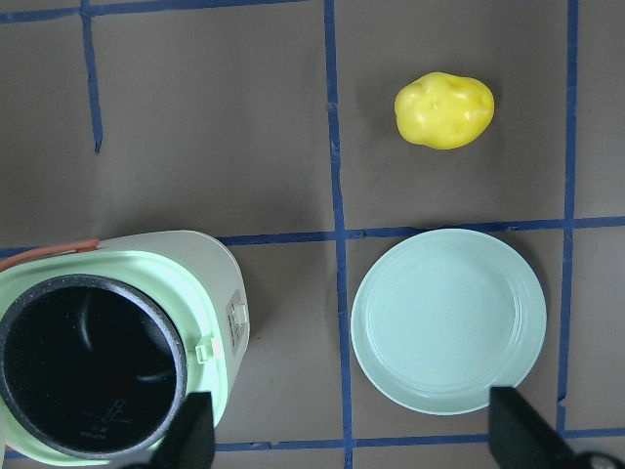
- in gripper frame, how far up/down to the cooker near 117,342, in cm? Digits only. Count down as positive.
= 7.0
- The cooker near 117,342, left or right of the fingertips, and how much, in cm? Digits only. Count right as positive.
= -20.1
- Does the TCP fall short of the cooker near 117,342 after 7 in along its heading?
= Yes.
